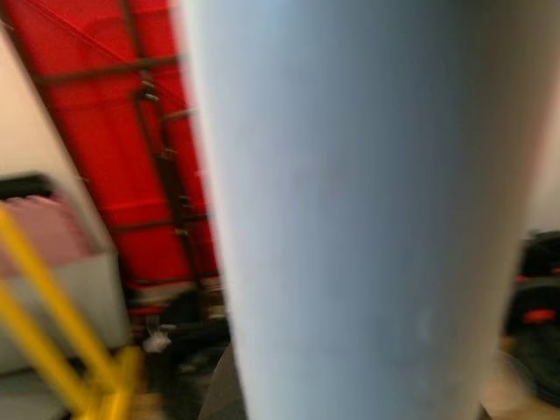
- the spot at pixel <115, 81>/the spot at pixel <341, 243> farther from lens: the spot at pixel <115, 81>
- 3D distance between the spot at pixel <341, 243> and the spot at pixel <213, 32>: 1.7 in
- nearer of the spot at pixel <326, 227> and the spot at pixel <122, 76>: the spot at pixel <326, 227>
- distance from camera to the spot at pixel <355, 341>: 2.1 in
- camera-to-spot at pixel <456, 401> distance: 2.4 in
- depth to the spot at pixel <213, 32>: 2.4 in
